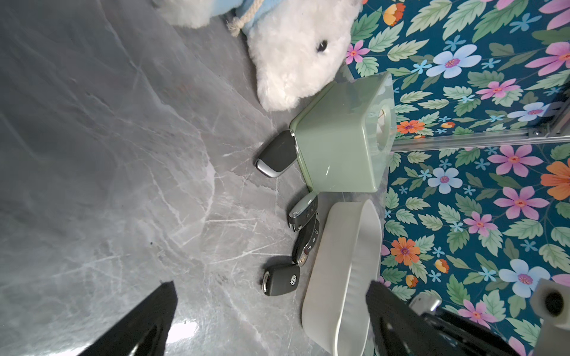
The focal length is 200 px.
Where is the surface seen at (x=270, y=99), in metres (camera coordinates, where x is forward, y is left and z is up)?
(0.221, 0.006, 0.083)

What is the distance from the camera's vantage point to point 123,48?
0.450 feet

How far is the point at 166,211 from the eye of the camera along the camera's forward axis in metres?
0.161

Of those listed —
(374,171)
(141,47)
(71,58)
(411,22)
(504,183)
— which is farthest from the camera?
(504,183)

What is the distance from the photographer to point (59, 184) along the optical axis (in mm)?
116

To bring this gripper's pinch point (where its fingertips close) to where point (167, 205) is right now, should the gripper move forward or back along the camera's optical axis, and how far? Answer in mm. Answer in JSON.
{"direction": "forward", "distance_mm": 66}

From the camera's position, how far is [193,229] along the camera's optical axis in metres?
0.177

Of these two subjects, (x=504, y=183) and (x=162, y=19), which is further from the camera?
(x=504, y=183)

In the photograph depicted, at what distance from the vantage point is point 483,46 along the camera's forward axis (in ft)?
1.284

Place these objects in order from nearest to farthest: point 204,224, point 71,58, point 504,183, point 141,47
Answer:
point 71,58 < point 141,47 < point 204,224 < point 504,183

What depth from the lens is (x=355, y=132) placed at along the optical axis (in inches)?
9.13

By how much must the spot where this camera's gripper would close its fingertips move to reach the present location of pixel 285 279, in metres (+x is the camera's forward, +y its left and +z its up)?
(0.160, -0.012, -0.069)

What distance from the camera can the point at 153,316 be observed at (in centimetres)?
7.7

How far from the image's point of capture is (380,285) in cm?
8.6

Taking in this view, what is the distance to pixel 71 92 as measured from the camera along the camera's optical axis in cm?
11.9

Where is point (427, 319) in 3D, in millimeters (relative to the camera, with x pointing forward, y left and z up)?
(190, -146, -126)

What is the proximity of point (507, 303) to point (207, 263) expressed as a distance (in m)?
0.826

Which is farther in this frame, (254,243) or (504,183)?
(504,183)

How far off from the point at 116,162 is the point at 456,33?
56.9cm

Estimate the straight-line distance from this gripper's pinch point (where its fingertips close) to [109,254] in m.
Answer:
0.118

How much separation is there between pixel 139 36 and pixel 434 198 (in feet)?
2.892

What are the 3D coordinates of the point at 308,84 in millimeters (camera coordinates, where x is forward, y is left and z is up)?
(208, -35, 93)

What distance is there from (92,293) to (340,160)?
26.1 cm

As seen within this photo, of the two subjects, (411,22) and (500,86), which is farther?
(500,86)

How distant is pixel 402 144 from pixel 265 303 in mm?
781

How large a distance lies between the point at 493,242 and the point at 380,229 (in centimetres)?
46.1

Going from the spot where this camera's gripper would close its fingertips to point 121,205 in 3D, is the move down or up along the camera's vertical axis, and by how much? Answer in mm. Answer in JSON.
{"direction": "up", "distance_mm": 33}
